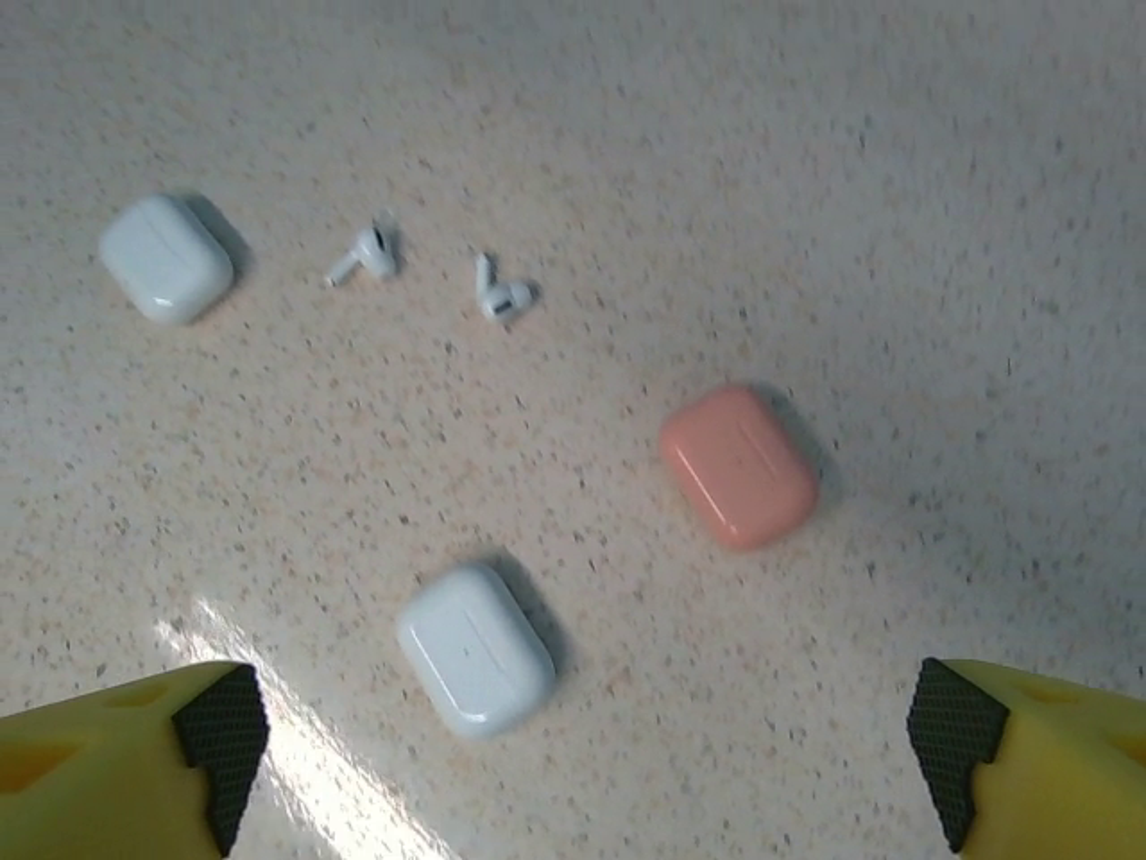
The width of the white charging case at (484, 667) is 43 mm.
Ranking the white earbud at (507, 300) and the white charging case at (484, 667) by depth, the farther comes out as the white earbud.
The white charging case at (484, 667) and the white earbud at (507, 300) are 144 mm apart.
